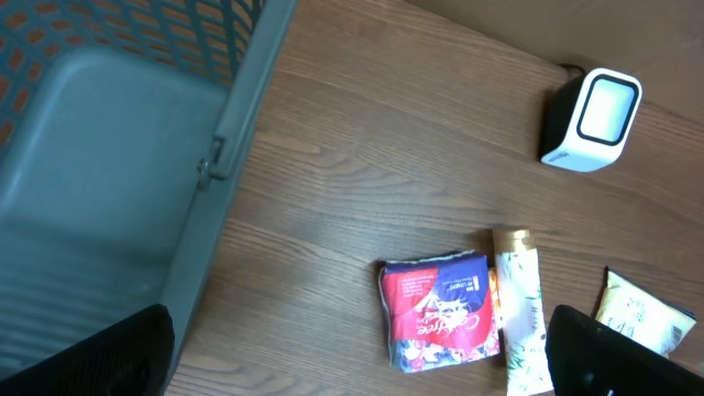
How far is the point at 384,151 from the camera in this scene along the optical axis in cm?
48.6

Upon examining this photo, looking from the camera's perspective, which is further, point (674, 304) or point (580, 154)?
point (674, 304)

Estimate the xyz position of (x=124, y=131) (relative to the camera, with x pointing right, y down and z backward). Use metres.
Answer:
(-0.261, -0.077, -0.403)

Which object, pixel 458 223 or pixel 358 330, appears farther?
pixel 458 223

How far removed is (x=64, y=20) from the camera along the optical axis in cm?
34.7

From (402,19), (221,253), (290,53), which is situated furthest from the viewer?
(402,19)

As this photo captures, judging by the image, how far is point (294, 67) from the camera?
0.477 m

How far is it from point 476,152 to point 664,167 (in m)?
0.330

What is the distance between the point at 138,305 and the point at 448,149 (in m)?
0.428

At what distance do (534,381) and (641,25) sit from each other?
0.465m

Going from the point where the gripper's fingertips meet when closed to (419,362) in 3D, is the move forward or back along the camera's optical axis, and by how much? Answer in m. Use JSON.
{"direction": "forward", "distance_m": 0.307}

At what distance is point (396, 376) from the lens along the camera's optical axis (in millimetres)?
451

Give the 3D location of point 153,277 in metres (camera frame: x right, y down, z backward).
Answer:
(-0.220, 0.086, -0.390)

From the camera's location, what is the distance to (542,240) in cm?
51.3

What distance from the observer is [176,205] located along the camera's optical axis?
1.331ft

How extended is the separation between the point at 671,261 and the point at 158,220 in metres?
0.732

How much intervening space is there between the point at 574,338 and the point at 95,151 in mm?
470

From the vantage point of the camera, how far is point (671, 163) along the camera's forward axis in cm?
57.2

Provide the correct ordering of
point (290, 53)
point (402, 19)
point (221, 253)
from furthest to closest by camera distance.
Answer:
point (402, 19)
point (290, 53)
point (221, 253)

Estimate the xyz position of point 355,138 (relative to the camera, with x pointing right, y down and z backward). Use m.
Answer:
(0.003, -0.082, -0.481)

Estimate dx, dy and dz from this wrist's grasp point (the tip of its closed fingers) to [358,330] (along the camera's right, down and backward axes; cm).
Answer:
(0.6, 13.2, -35.4)

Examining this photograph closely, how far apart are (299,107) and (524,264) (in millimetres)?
345

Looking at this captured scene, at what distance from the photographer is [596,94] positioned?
1.511 feet

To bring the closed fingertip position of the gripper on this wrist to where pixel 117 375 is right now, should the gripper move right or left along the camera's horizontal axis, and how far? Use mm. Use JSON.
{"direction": "left", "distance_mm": 48}

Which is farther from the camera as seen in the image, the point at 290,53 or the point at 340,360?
the point at 290,53

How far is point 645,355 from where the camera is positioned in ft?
0.217

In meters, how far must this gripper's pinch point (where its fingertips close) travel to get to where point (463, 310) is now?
0.358
